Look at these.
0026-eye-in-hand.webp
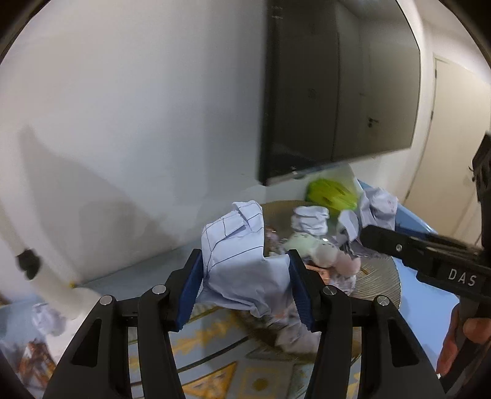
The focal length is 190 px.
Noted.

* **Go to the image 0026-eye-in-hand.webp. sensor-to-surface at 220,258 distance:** 9.7 cm
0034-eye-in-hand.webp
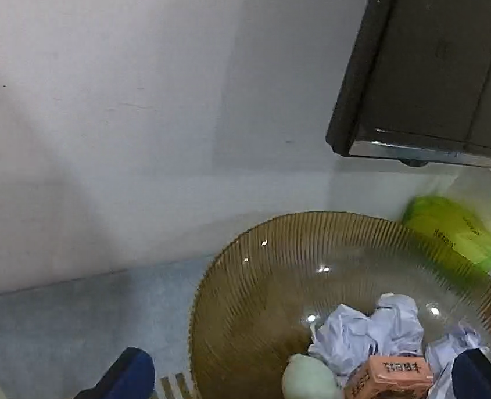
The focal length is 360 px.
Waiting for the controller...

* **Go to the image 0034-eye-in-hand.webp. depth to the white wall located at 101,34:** 20.0 cm
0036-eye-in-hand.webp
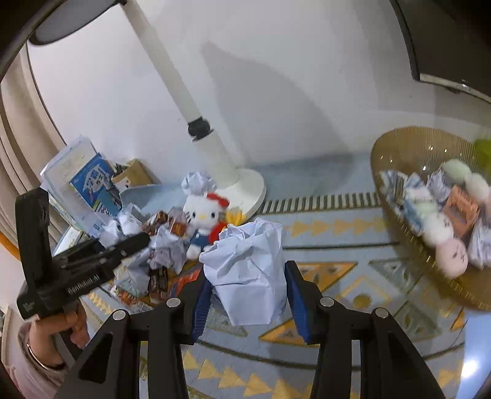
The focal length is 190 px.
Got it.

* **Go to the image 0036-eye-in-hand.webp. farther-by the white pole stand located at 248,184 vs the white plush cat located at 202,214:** 7.6 cm
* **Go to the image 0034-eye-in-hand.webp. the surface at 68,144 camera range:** 22.8 cm
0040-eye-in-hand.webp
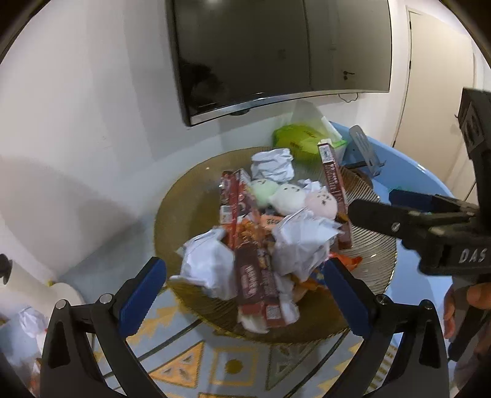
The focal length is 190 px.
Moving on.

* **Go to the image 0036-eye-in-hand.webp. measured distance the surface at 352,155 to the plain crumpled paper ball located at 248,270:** 29.6 cm
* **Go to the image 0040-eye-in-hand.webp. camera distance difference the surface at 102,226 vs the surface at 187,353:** 9.9 cm
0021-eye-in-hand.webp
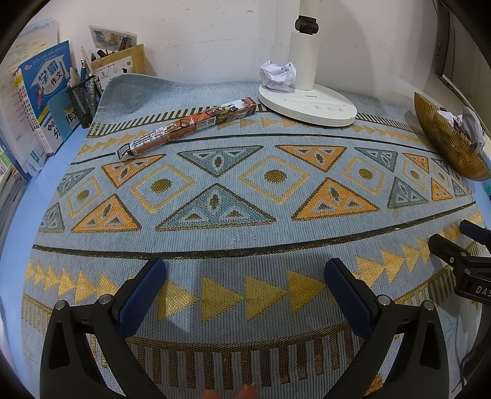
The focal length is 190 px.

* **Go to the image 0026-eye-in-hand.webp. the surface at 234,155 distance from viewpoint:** 27.0 cm
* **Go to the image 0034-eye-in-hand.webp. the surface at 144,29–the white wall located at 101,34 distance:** 2.9 cm
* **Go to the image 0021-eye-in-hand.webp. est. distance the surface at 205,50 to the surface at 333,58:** 29.4 cm
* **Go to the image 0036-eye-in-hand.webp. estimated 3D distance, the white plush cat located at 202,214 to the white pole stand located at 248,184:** 10.7 cm
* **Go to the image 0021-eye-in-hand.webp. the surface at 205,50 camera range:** 27.2 cm
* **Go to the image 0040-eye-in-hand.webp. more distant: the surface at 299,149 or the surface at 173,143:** The surface at 299,149
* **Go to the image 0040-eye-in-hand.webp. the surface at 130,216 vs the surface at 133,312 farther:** The surface at 130,216
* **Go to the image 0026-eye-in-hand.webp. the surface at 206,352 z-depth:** 17.5 cm
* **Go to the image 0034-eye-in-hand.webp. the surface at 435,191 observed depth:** 36.9 cm
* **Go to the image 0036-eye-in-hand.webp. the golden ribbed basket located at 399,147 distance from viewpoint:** 18.5 cm
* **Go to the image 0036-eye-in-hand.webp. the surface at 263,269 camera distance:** 8.9 cm
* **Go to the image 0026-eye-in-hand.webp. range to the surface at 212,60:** 17.5 cm
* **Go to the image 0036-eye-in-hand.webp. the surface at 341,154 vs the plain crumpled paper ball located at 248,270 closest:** The plain crumpled paper ball located at 248,270
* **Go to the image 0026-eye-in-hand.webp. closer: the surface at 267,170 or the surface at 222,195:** The surface at 267,170
